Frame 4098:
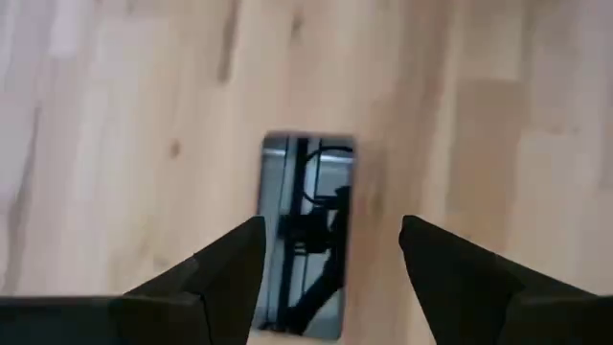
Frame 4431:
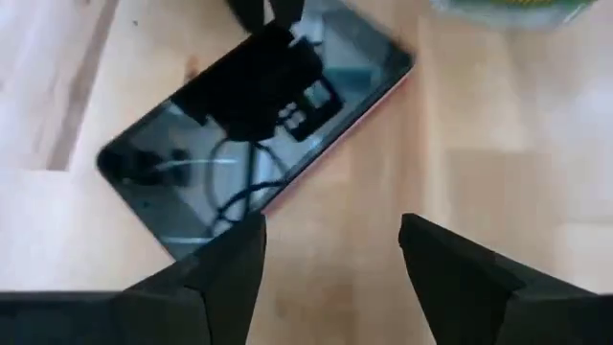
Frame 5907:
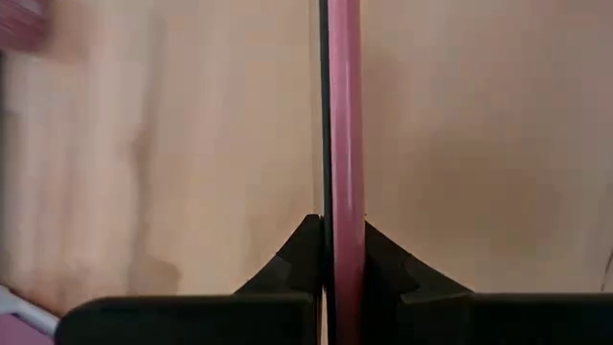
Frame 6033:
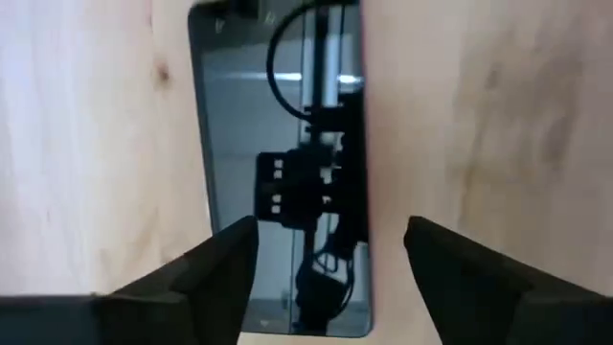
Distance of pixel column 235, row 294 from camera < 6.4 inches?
yes

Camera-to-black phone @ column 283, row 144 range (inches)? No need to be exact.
5 inches

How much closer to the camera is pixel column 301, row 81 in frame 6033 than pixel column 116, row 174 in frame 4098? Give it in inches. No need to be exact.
5 inches

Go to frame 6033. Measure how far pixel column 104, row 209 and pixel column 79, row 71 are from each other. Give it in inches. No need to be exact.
3 inches

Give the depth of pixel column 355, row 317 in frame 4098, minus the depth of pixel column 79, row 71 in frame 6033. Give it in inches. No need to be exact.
3 inches

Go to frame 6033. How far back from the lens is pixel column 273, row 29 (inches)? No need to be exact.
5 inches

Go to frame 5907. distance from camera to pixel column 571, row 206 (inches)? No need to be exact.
6 inches

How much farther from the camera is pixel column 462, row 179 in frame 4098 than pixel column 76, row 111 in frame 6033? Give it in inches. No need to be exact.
3 inches

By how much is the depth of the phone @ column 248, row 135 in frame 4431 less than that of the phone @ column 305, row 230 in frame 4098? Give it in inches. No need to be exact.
3 inches

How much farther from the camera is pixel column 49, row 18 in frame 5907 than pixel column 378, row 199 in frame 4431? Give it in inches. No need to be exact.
4 inches

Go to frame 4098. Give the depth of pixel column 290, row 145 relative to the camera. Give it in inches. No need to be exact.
10 inches

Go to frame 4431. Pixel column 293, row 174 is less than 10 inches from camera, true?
yes

